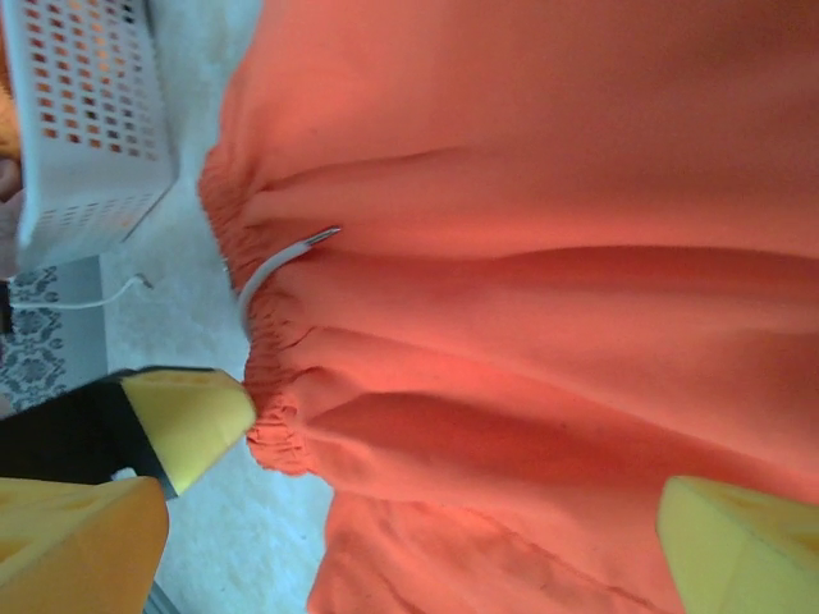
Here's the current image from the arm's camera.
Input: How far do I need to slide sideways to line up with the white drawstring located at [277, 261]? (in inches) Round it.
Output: Looks like 2 in to the left.
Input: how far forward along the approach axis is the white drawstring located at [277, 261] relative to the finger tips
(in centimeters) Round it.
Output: That'd be 14 cm.
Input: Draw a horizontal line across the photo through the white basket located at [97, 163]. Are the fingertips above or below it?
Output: In the photo, the fingertips are below the white basket located at [97, 163].
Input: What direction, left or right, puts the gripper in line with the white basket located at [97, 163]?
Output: It's left for the white basket located at [97, 163].
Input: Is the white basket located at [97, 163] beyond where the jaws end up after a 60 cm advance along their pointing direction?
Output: No.
